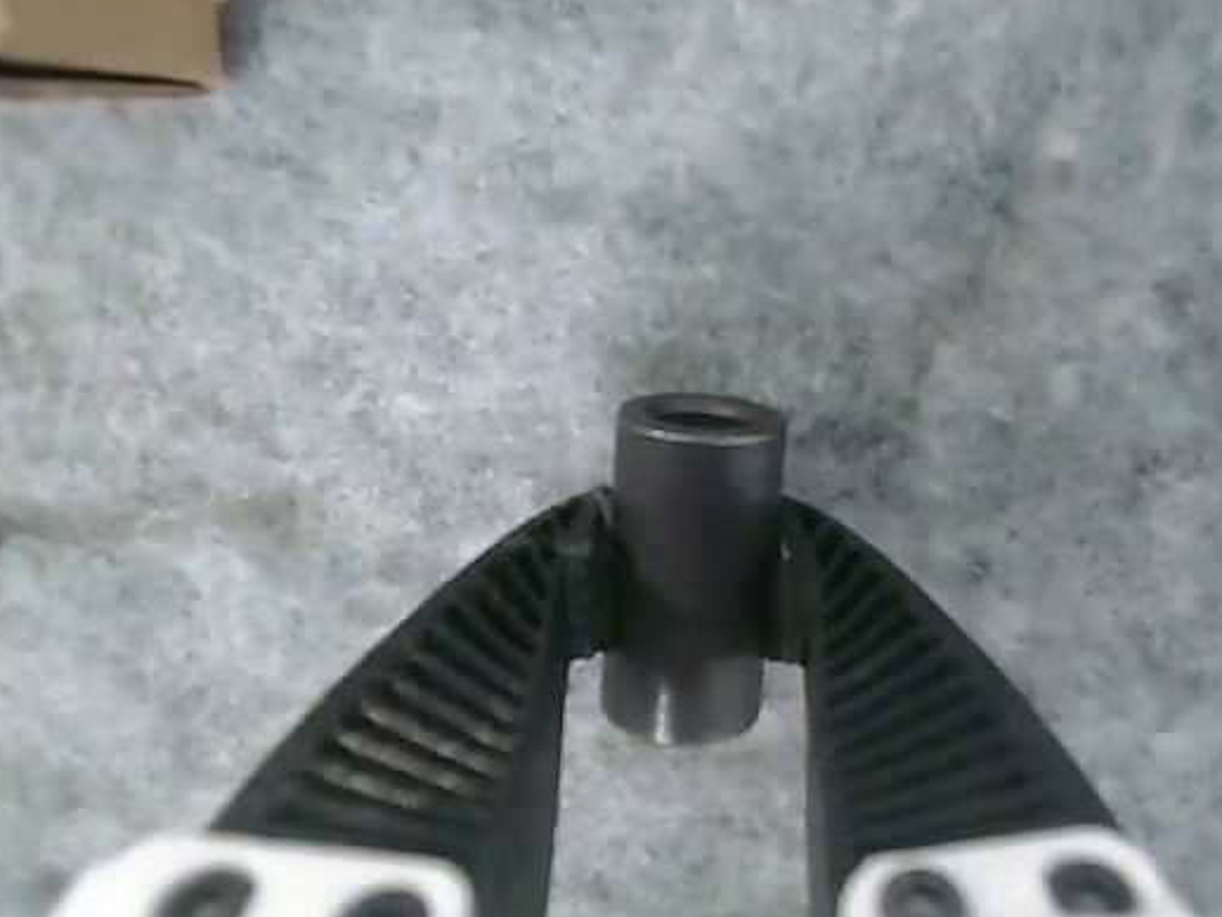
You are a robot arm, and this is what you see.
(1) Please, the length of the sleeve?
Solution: 1.5 in
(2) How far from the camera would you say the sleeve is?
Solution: 4.4 in
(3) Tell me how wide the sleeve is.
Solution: 0.7 in
